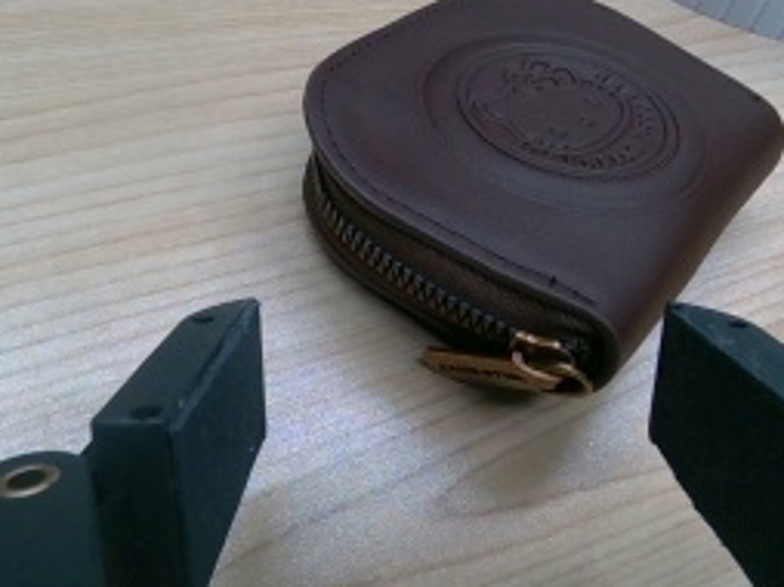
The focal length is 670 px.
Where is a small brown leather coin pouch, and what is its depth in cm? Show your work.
Pixel: (541, 159)
Endpoints: (349, 45), (673, 292)
Size in the image = √((673 - 349)² + (292 - 45)²) = 407 px
Actual size ≈ 8.5 cm
Depth = focal length × actual size / size in the image = 670 × 8.5 / 407 = 14.0 cm
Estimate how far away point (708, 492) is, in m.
0.087
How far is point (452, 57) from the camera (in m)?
0.150
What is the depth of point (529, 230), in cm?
12.0
